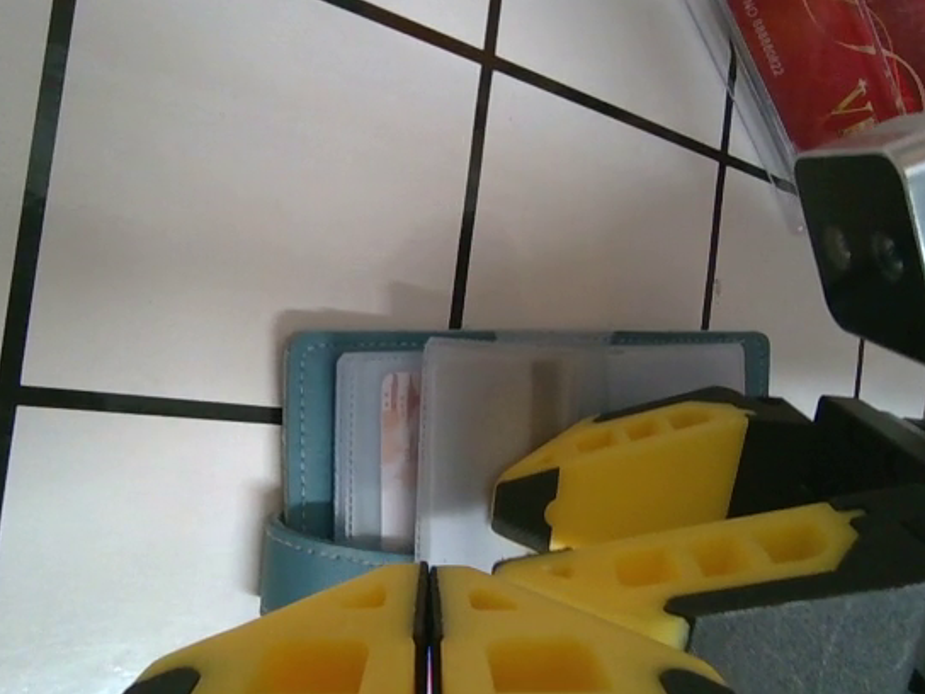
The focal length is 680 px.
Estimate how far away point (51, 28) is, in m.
0.131
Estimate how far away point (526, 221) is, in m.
0.190
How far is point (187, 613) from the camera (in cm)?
14.7
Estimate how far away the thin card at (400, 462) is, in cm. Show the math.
Physical span ≈ 4.3 cm
Edges: (400, 373), (400, 550)
Span in the image = 550 - 373 = 177 px
Distance = focal length × physical span / span in the image = 680 × 4.3 / 177 = 16.5 cm
